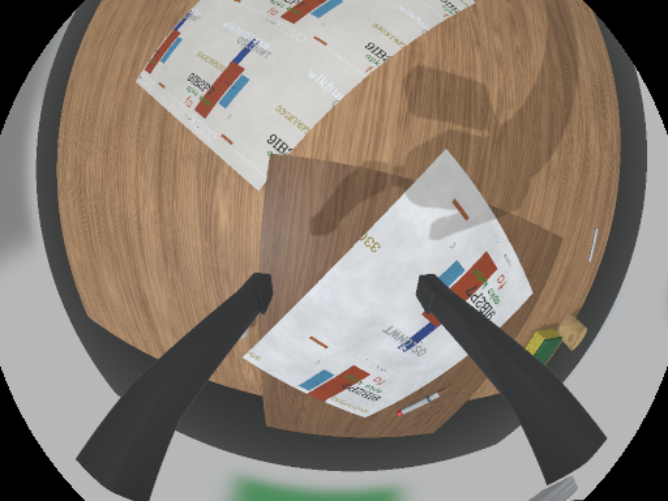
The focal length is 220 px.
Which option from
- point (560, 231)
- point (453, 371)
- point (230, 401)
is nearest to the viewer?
point (560, 231)

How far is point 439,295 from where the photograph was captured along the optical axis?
0.325 feet

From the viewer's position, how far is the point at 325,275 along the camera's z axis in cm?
18.3

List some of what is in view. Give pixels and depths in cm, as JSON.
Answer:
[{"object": "pencil", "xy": [420, 402], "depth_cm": 24.8}, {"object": "sponge", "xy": [543, 345], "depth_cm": 18.9}, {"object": "cylinder", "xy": [566, 330], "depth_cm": 19.7}]

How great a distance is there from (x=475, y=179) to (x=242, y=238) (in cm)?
20.3

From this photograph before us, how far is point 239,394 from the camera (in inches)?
62.66

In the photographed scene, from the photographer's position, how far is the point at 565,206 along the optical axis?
0.493ft

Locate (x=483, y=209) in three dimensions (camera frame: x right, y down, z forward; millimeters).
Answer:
(130, -36, 159)

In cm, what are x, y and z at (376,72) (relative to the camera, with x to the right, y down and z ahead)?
(3.2, -13.4, 12.5)

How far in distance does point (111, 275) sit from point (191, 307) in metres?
0.162

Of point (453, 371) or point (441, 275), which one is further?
point (453, 371)

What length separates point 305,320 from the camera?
200mm

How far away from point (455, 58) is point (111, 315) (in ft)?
1.865

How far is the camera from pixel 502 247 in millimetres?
170

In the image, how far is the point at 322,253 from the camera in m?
0.177

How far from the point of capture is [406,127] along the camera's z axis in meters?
0.140

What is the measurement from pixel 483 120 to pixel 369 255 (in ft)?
0.509

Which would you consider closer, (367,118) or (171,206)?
(367,118)
